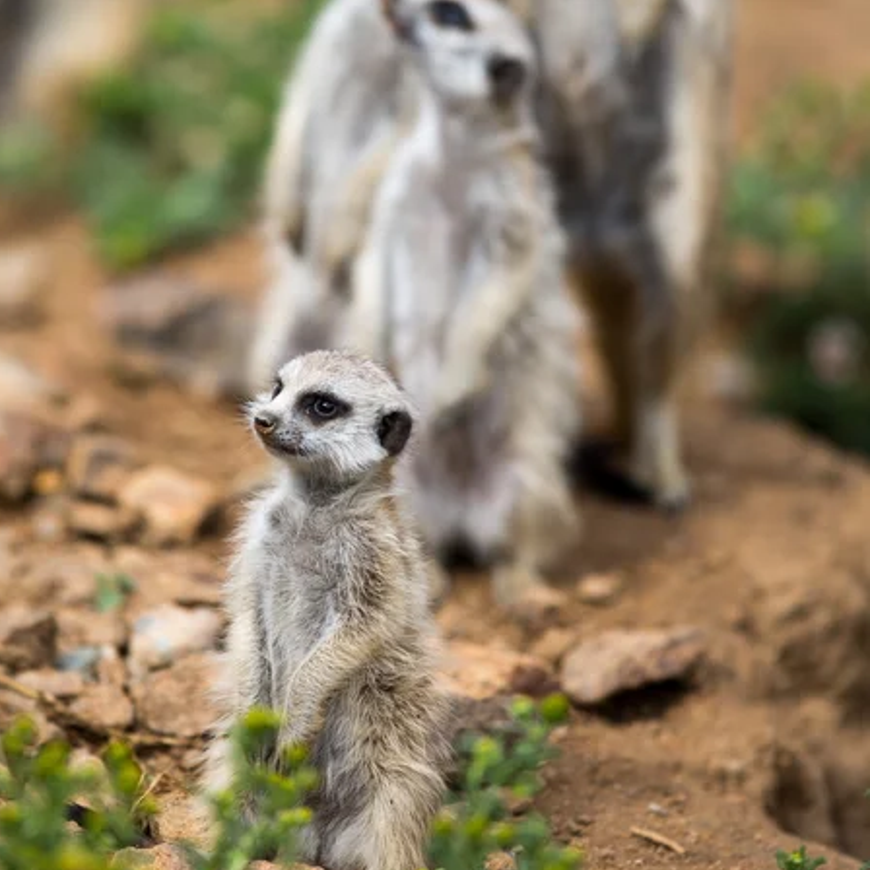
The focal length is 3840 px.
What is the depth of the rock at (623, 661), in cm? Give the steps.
Edge pixels: (559, 683), (704, 637)
Actual size: about 30.9 cm
Size in the image = sqrt((704 - 559)^2 + (683 - 637)^2) = 152 px
Distance = focal length * actual size / size in the image = 3840 * 30.9 / 152 = 780.6 cm
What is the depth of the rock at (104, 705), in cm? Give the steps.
Edge pixels: (65, 709), (134, 709)
Actual size: about 12.5 cm
Size in the image = 134 - 65 = 69 px
Distance = focal length * actual size / size in the image = 3840 * 12.5 / 69 = 695.7 cm
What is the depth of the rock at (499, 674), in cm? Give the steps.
Edge pixels: (441, 667), (555, 678)
Actual size: about 22.0 cm
Size in the image = sqrt((555 - 441)^2 + (678 - 667)^2) = 115 px
Distance = focal length * actual size / size in the image = 3840 * 22.0 / 115 = 734.6 cm
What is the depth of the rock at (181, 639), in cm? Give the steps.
Edge pixels: (128, 647), (221, 616)
Actual size: about 19.1 cm
Size in the image = sqrt((221 - 128)^2 + (647 - 616)^2) = 98 px
Distance = focal length * actual size / size in the image = 3840 * 19.1 / 98 = 748.4 cm
